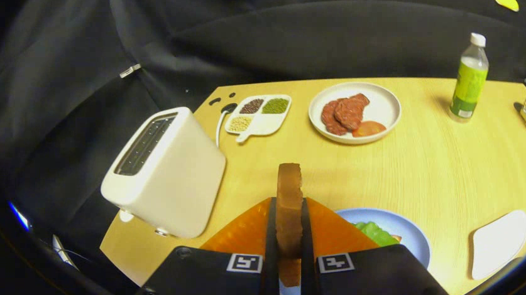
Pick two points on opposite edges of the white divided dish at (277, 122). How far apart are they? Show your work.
True size ≈ 16.7 cm
Opposite edges: (224, 126), (290, 107)
Size in the image = √((290 - 224)² + (126 - 107)²) = 69 px
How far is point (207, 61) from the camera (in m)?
0.686
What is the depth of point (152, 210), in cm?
18.4
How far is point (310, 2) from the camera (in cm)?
46.3
